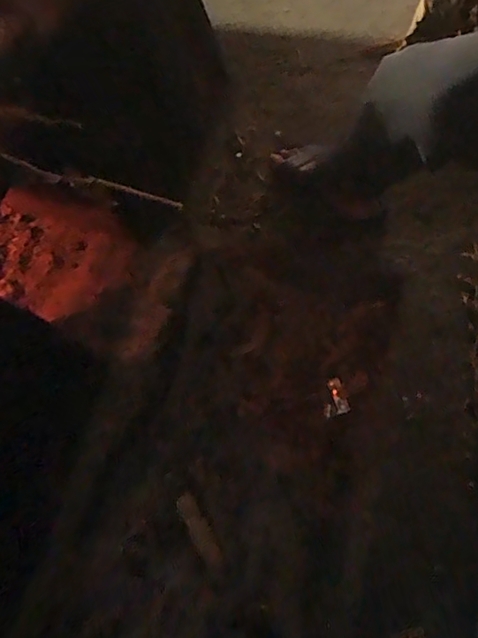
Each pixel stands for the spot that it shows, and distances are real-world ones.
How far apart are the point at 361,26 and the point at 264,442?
946 millimetres

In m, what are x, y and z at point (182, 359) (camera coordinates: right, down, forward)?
(-0.096, 0.063, 1.028)

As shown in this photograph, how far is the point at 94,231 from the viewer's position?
3.030ft

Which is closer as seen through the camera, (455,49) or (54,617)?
(455,49)

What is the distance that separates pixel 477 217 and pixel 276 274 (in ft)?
1.33

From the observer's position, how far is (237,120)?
102.1 centimetres

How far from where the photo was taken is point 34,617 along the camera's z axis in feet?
2.96

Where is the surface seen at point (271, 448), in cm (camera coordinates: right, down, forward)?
(7.2, 22.7, 99.6)

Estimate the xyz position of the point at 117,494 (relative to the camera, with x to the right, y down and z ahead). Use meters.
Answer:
(-0.184, 0.273, 0.969)

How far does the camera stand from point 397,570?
0.78m

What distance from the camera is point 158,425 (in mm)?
1009

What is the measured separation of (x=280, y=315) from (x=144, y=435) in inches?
12.54

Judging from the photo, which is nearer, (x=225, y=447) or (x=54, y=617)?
(x=54, y=617)

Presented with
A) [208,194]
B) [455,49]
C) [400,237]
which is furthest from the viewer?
[208,194]

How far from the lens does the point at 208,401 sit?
1026 millimetres

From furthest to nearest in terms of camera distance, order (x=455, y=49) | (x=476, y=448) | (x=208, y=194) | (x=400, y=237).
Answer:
(x=208, y=194) → (x=400, y=237) → (x=476, y=448) → (x=455, y=49)

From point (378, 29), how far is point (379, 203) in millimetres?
477

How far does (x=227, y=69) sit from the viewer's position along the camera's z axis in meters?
1.06

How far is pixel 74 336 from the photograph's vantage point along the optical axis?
91.2 centimetres

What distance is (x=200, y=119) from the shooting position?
1.03 metres

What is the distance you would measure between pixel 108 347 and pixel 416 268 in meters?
0.54

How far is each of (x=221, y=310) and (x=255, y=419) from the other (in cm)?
21.6
